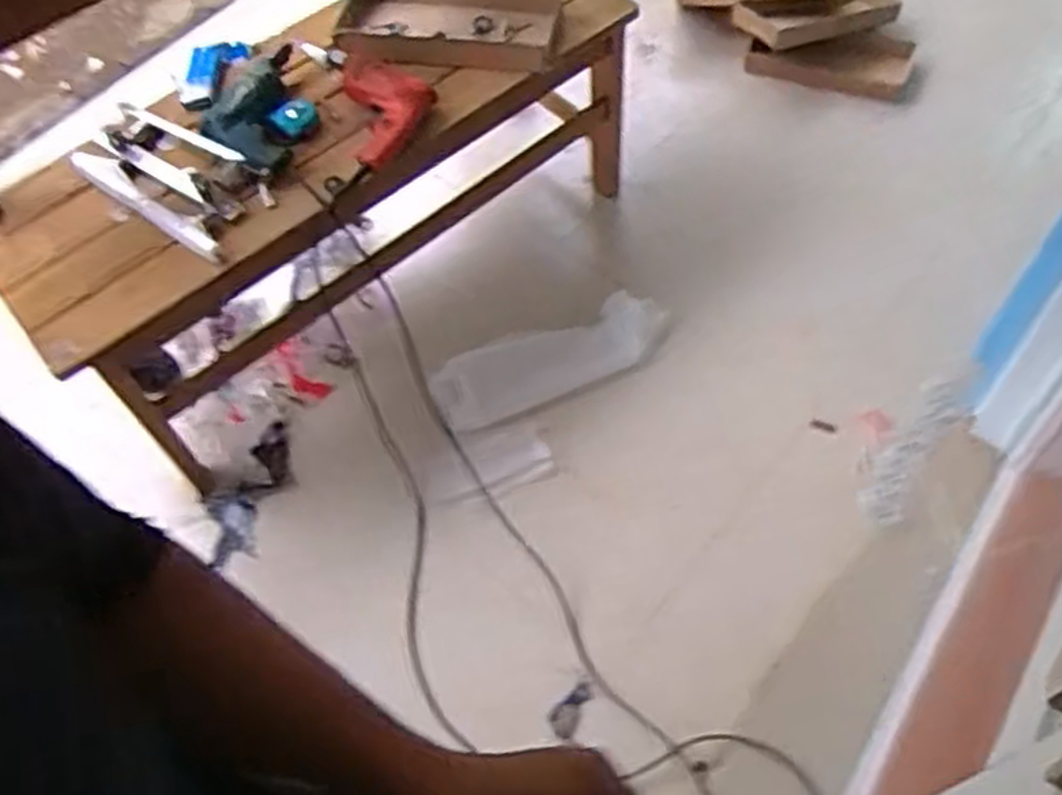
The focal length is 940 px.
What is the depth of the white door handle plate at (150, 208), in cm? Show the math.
Edge pixels: (76, 151), (221, 261)
Real span ≈ 27.3 cm
Span in the image = √((221 - 76)² + (261 - 151)²) = 182 px
Depth = focal length × real span / span in the image = 940 × 27.3 / 182 = 141.0 cm
